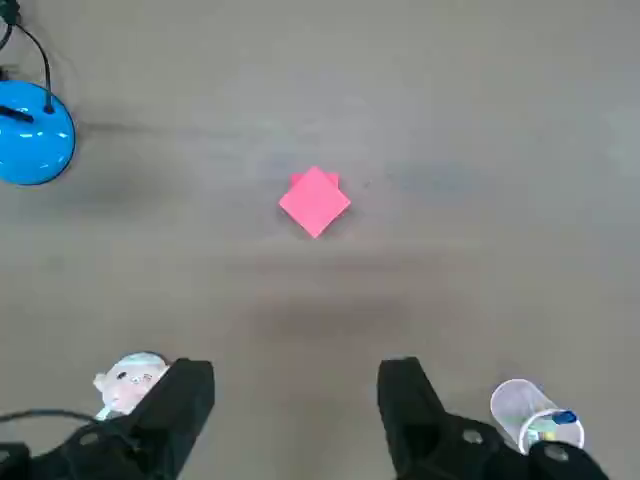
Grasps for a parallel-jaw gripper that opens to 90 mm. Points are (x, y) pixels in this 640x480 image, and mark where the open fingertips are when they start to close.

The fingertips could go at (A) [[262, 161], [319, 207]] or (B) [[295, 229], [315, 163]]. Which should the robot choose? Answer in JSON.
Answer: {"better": "B", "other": "finger_hits_object"}

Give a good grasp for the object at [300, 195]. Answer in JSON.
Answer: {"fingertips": [[290, 177], [337, 225]]}

